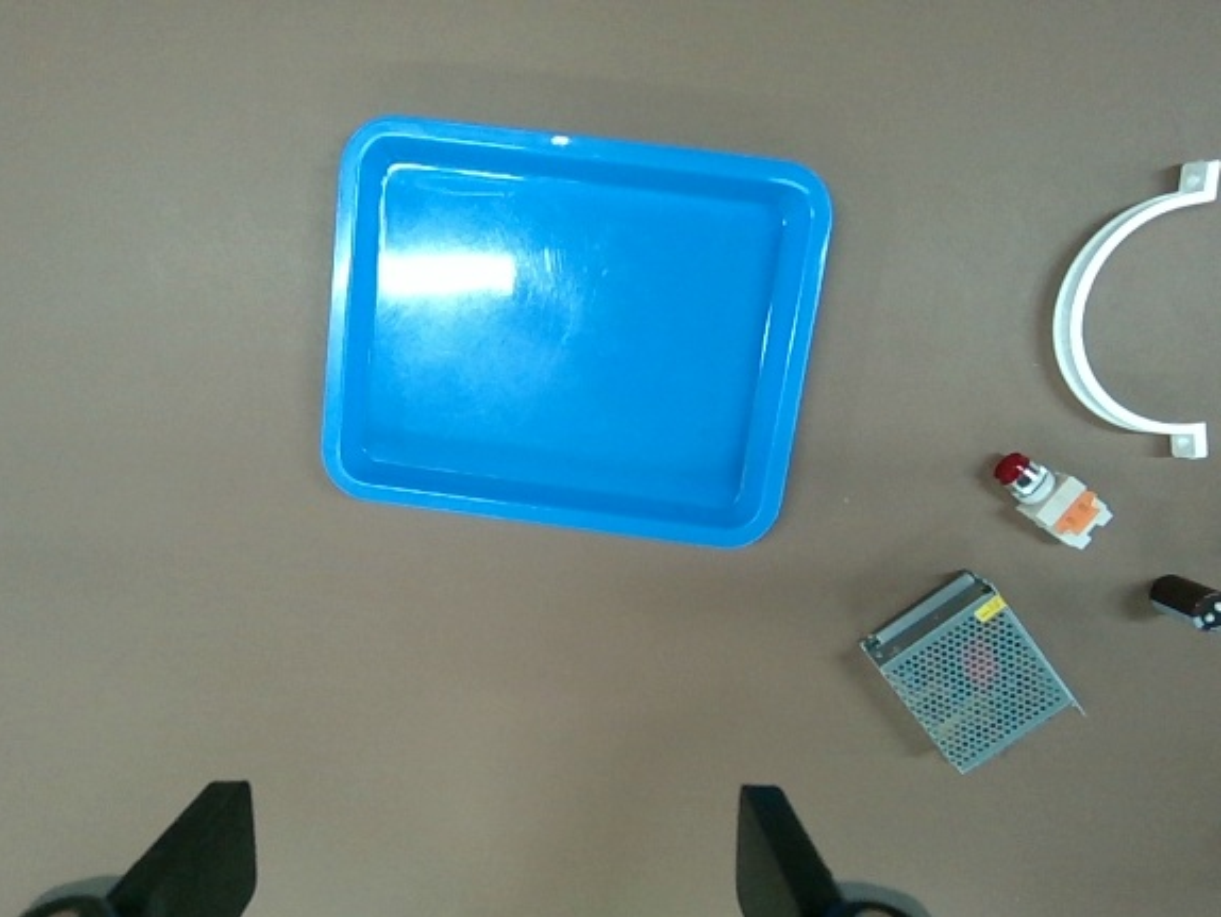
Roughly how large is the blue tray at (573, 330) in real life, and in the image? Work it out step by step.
Real span: about 33.3 cm
Edges: (331, 303), (806, 360)
Span in the image = sqrt((806 - 331)^2 + (360 - 303)^2) = 478 px
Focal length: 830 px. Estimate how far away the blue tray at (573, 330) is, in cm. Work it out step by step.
Depth = focal length * real span / span in the image = 830 * 33.3 / 478 = 57.8 cm
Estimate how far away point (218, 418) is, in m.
0.62
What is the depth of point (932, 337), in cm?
58.7
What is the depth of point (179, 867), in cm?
12.2
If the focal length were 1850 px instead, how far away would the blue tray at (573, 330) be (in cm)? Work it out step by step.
Depth = focal length * real span / span in the image = 1850 * 33.3 / 478 = 128.9 cm
